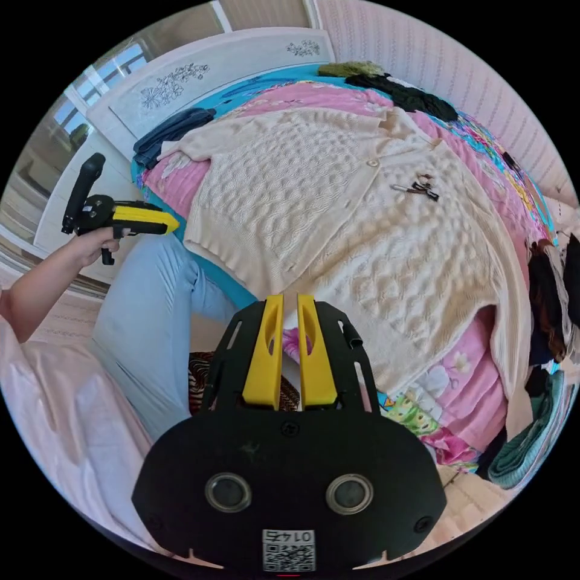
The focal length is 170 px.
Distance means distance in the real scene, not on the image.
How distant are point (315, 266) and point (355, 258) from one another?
0.048 meters

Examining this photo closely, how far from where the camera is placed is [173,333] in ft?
0.781

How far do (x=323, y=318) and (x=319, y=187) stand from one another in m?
0.211

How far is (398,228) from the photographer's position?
18.6 centimetres

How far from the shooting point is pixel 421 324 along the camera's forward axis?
0.161 meters

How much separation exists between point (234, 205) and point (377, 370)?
11.89 inches

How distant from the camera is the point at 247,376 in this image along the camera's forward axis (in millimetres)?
66

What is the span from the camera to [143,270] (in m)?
0.247

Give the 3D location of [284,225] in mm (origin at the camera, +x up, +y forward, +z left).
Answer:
(95, 211, 9)

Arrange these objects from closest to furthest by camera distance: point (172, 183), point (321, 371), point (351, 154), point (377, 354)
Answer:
point (321, 371), point (377, 354), point (351, 154), point (172, 183)

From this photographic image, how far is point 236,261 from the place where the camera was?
237 millimetres

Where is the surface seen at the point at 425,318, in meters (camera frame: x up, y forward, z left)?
(-0.024, 0.161, -0.155)

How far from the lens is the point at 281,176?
0.230 m

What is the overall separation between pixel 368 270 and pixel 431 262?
9.1cm

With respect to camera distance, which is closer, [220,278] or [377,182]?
[377,182]

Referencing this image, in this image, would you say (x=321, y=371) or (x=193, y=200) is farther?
(x=193, y=200)

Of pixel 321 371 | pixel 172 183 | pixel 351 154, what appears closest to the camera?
pixel 321 371

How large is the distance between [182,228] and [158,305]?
186 mm

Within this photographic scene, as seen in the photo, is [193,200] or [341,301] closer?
[341,301]

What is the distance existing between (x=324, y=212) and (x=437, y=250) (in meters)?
0.161

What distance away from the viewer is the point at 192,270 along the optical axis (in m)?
0.368

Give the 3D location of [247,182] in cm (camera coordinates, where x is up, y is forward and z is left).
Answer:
(18.9, 23.8, 7.3)

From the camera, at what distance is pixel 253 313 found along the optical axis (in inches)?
3.87
